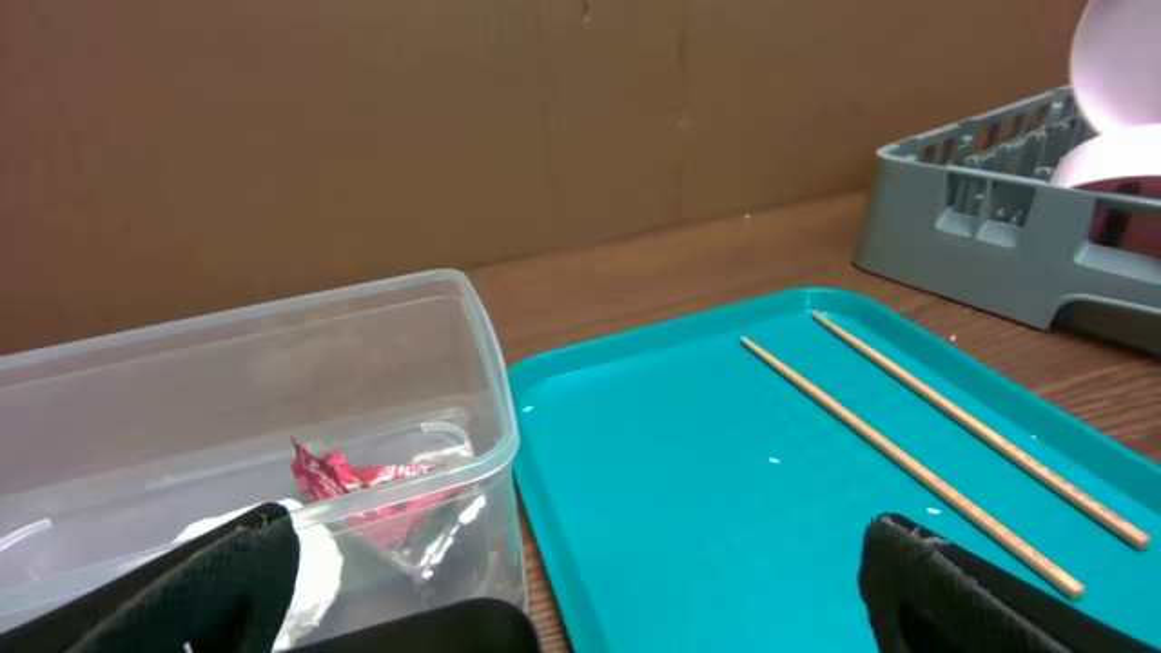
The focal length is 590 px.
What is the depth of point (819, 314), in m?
0.47
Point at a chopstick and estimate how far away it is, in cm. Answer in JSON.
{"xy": [1042, 565], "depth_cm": 26.4}
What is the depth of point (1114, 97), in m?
0.48
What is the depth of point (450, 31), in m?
0.51
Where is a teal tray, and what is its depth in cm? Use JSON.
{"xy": [702, 490], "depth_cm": 32.6}
